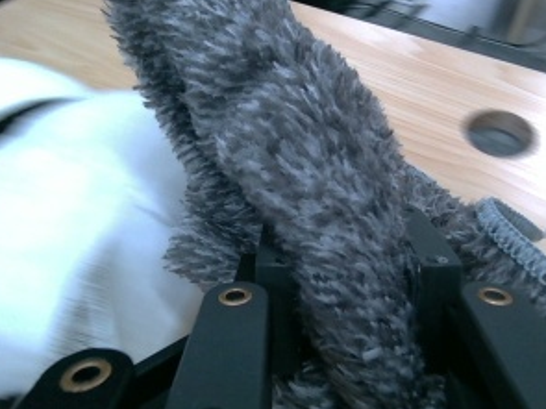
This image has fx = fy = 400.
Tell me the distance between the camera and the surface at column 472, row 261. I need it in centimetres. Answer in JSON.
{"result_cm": 11.7}
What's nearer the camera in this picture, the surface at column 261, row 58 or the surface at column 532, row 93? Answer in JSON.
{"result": "surface at column 261, row 58"}
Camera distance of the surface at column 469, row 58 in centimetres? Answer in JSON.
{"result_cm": 33.1}
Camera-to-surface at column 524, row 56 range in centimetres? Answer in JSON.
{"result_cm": 129.7}
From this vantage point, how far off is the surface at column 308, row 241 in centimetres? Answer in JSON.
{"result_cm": 7.8}
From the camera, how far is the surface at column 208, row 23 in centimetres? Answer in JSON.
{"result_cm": 9.4}
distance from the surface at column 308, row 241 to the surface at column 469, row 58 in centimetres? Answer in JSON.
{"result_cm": 32.8}
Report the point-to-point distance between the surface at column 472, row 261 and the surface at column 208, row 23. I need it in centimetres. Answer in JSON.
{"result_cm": 9.9}
